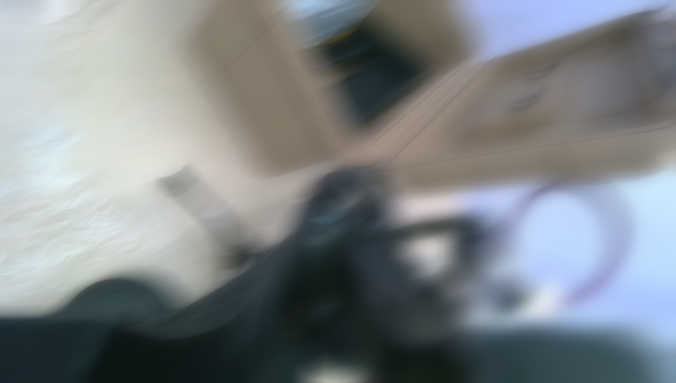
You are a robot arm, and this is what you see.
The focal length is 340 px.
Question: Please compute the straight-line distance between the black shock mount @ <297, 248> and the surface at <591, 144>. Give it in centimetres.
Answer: 20.4 cm

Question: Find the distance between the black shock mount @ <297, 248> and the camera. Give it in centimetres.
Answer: 13.3 cm

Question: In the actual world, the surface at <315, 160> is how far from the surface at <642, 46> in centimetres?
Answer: 39.9 cm

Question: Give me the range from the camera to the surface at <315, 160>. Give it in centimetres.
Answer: 38.6 cm

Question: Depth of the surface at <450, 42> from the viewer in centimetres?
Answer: 63.7 cm

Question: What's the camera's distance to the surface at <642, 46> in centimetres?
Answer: 39.1 cm

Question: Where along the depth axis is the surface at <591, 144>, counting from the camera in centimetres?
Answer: 21.8 cm

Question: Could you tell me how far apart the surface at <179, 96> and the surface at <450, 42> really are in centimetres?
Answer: 48.8 cm

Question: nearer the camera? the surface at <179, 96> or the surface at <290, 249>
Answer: the surface at <290, 249>

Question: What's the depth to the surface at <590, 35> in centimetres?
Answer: 52.4 cm

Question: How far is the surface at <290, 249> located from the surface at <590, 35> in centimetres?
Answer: 62.1 cm

